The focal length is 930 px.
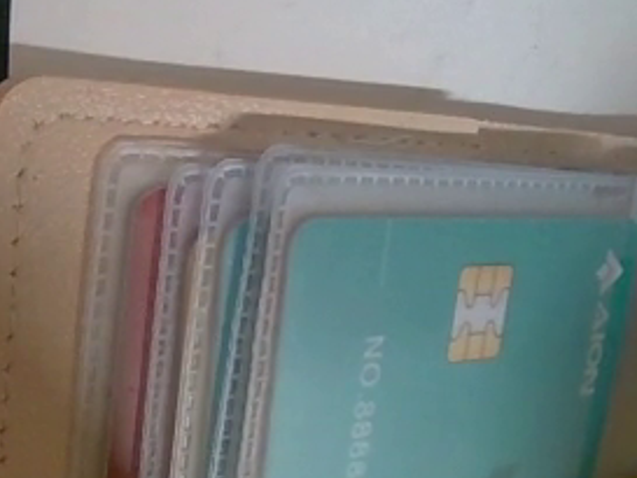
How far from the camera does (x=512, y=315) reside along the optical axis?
111mm

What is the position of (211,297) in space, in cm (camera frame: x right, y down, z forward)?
(-1.0, 0.6, 8.8)

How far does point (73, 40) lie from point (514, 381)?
65 millimetres

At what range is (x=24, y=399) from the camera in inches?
3.21

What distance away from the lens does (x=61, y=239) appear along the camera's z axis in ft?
0.27

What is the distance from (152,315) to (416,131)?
39 mm

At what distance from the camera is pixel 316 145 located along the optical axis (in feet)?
0.31

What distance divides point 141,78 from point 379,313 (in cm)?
3.5

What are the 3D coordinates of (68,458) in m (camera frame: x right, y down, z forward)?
(-0.024, 0.021, 0.085)

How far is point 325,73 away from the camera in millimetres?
101

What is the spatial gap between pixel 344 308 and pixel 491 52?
0.04m

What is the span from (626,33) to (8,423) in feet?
0.31

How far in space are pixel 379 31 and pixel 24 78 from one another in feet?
0.14

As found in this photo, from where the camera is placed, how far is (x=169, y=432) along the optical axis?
3.49 inches

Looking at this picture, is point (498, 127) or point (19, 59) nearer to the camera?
point (19, 59)

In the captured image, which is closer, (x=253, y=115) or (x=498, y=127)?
(x=253, y=115)

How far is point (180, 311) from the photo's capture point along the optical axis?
0.09 meters

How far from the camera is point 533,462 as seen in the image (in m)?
0.12

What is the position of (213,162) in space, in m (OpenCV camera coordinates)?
(-0.010, -0.007, 0.088)

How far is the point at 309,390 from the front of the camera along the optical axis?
0.313 feet
